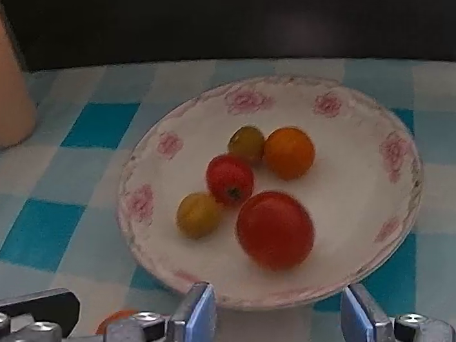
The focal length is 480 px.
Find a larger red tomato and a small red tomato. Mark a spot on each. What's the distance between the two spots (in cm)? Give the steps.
Larger red tomato: pixel (275, 226), depth ≈ 24.6 cm
Small red tomato: pixel (228, 173), depth ≈ 28.6 cm
Gap in the image plane ≈ 3.9 cm
Depth gap = 28.6 - 24.6 = 4.0 cm
Total distance = √(gap in the image plane² + depth gap²) = √(3.9² + 4.0²) = 5.6 cm
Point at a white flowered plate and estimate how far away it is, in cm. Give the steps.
Pixel: (361, 191)
Opposite edges: (118, 192), (420, 192)
Span in the image = 420 - 118 = 302 px
Real span ≈ 17.8 cm
Depth = focal length × real span / span in the image = 480 × 17.8 / 302 = 28.3 cm
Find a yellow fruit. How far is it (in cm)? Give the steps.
Pixel: (200, 214)
Opposite edges: (181, 232), (214, 199)
Span in the image = √((214 - 181)² + (232 - 199)²) = 47 px
Real span ≈ 2.8 cm
Depth = focal length × real span / span in the image = 480 × 2.8 / 47 = 28.6 cm
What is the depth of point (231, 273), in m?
0.27
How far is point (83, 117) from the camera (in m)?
0.39
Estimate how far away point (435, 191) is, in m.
0.30
